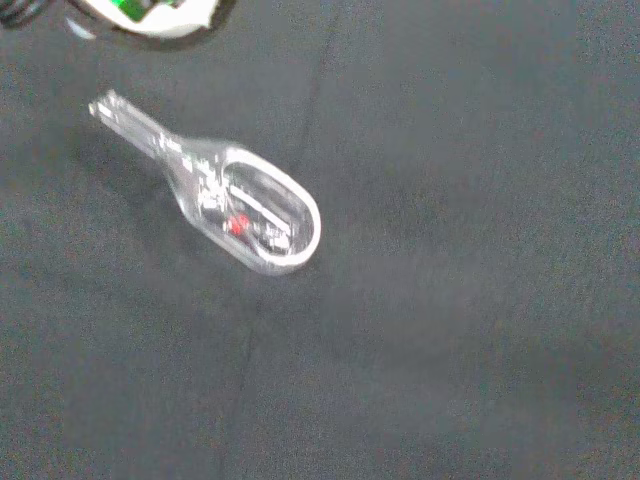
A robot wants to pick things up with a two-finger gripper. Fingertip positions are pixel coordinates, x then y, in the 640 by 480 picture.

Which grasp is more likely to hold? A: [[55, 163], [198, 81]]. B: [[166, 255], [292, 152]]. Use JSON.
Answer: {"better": "B", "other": "slips"}

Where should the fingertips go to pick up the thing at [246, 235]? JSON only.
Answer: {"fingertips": [[181, 247], [267, 153]]}

